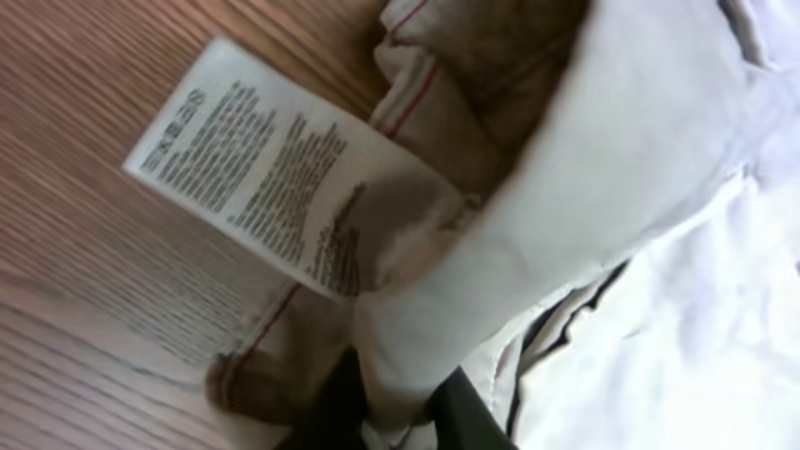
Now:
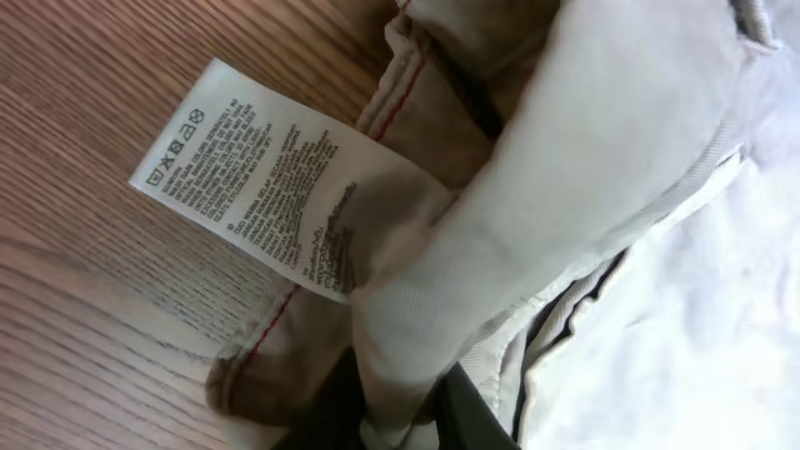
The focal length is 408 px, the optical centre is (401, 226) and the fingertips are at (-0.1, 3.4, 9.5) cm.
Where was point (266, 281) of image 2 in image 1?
[244, 303]
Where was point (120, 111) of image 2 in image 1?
[99, 139]
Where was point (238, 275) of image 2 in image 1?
[217, 300]
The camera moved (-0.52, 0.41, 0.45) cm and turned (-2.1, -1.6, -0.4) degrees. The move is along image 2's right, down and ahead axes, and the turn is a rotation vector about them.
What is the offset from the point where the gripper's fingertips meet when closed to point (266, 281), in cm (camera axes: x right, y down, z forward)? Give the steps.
Same point in image 1: (244, 303)
Lens distortion: small
With the camera's turn undone = (244, 303) rotated by (2.1, 1.6, 0.4) degrees = (257, 286)
Shift in x = 257 - 266 = -9 px, too small to triangulate
Estimated depth: about 20.0 cm
Right of the camera = (x - centre x) * depth / focal length = (266 - 401) * 20.0 / 408 = -6.6 cm
Down from the camera = (y - centre y) * depth / focal length = (281 - 226) * 20.0 / 408 = 2.7 cm
From the fingertips = (right, down, depth) - fingertips = (-6.6, 2.7, 20.0) - (-0.1, 3.4, 9.5) = (-6.5, -0.7, 10.5) cm
Between the fingers? no
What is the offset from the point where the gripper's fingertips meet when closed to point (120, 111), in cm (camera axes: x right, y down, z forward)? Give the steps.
Same point in image 1: (99, 139)
Lens distortion: small
With the camera's turn undone = (99, 139) rotated by (2.1, 1.6, 0.4) degrees = (114, 123)
Shift in y = 123 - 111 = 12 px
Pixels from centre = 123 - 226 = -103 px
Depth = (focal length * move down - pixels from centre * move ahead) / shift = (408 * 0.41 - (-103) * 0.45) / 12 = (167.28 - (-46.35)) / 12 = 213.63 / 12 = 17.8 cm
Right of the camera: about -12.4 cm
Down from the camera: about -5.1 cm
From the fingertips = (right, down, depth) - fingertips = (-12.4, -5.1, 17.8) - (-0.1, 3.4, 9.5) = (-12.3, -8.5, 8.3) cm
Between the fingers? no
